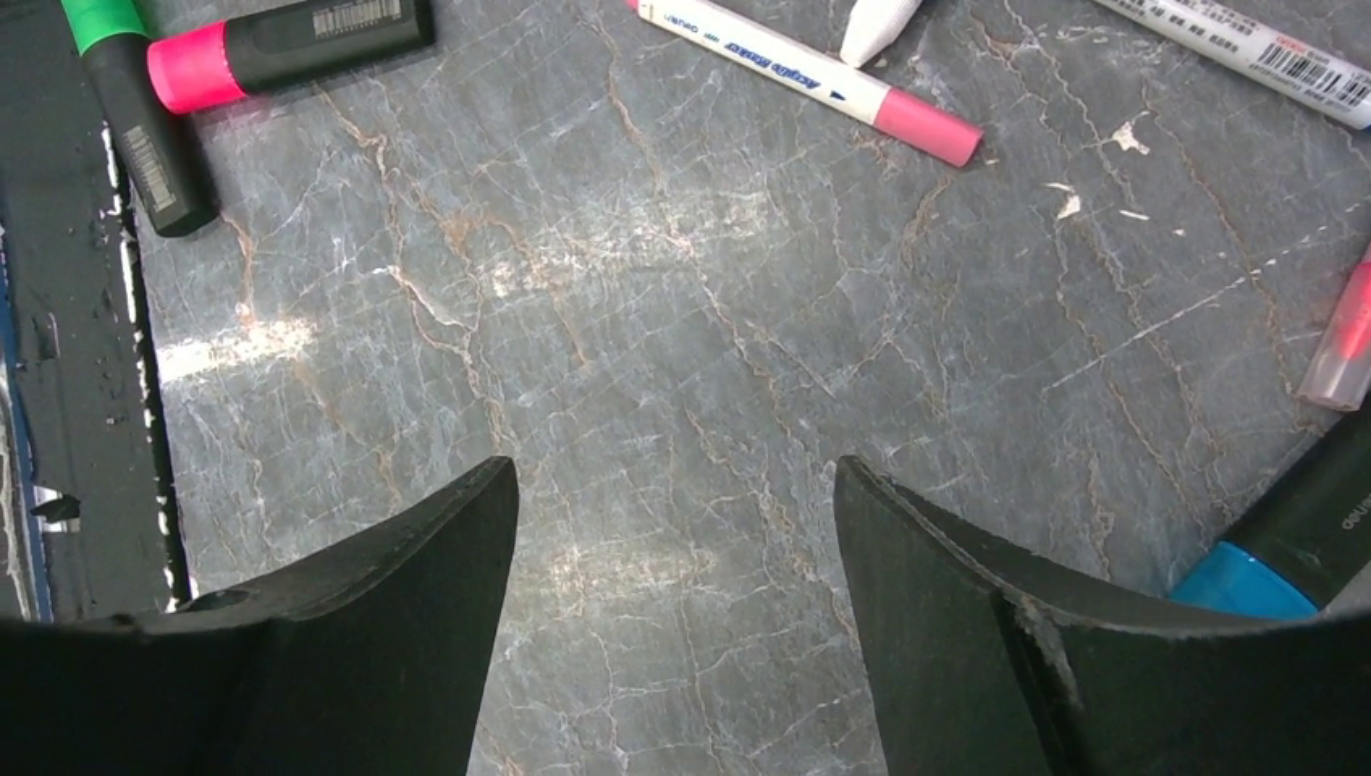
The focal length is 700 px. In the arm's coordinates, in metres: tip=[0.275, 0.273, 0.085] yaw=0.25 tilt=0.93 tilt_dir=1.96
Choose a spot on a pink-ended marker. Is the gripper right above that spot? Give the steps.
Pink-ended marker: pixel (883, 105)
Spot straight below the gripper: (719, 449)
Offset right in the picture ≈ 0.050 m
Offset up in the picture ≈ 0.104 m
Picture right, in the arm's axes = (cos(yaw), sin(yaw)) = (cos(0.25), sin(0.25)) = (0.969, 0.247)
Picture up, in the arm's axes = (-sin(yaw), cos(yaw)) = (-0.247, 0.969)
Move = offset right × picture right + offset up × picture up = 0.050 × (0.969, 0.247) + 0.104 × (-0.247, 0.969) = (0.023, 0.113) m
Goal = tip + move = (0.275, 0.273) + (0.023, 0.113) = (0.298, 0.386) m
Distance to move = √(0.023² + 0.113²) = 0.115 m
Lined up (within 0.02 m)? 0.115 ≥ 0.02, so no
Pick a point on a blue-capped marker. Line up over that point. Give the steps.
Blue-capped marker: pixel (1292, 550)
Spot straight below the gripper: (719, 449)
Offset right in the picture ≈ 0.152 m
Offset up in the picture ≈ -0.024 m
Picture right, in the arm's axes = (cos(yaw), sin(yaw)) = (cos(0.25), sin(0.25)) = (0.969, 0.247)
Picture up, in the arm's axes = (-sin(yaw), cos(yaw)) = (-0.247, 0.969)
Move = offset right × picture right + offset up × picture up = 0.152 × (0.969, 0.247) + (-0.024) × (-0.247, 0.969) = (0.153, 0.014) m
Goal = tip + move = (0.275, 0.273) + (0.153, 0.014) = (0.428, 0.287) m
Distance to move = √(0.153² + 0.014²) = 0.154 m
Lined up before moving (within 0.02 m)? 0.154 ≥ 0.02, so no
